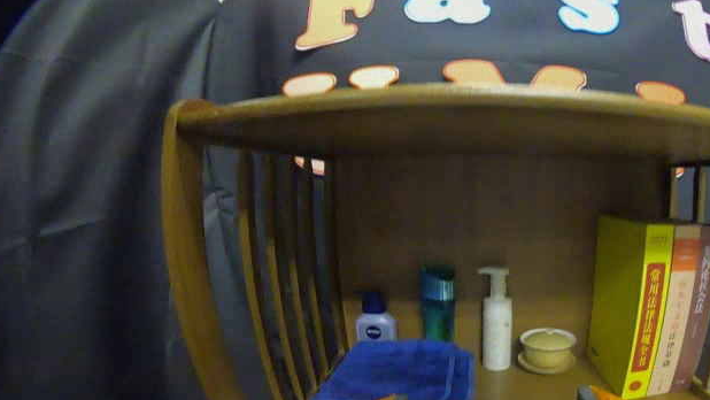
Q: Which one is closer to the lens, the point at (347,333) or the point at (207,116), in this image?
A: The point at (207,116) is nearer.
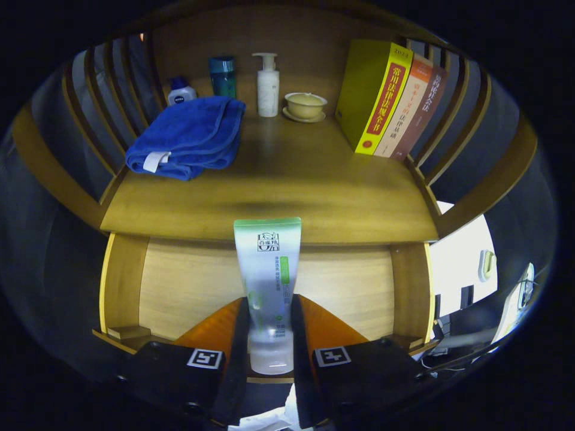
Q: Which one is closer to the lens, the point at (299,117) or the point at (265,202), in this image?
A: The point at (265,202) is nearer.
